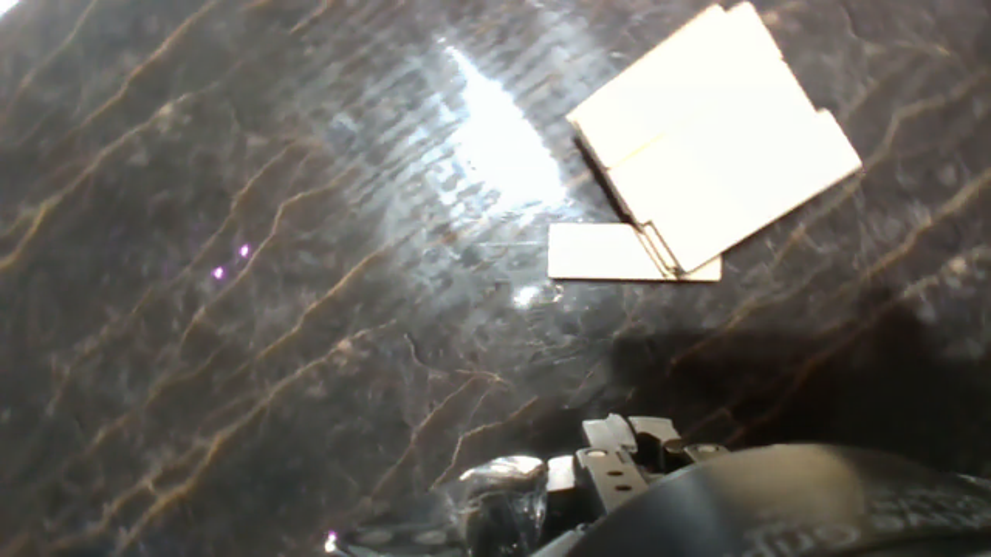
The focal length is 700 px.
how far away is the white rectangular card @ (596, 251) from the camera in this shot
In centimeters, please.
31.6 centimeters
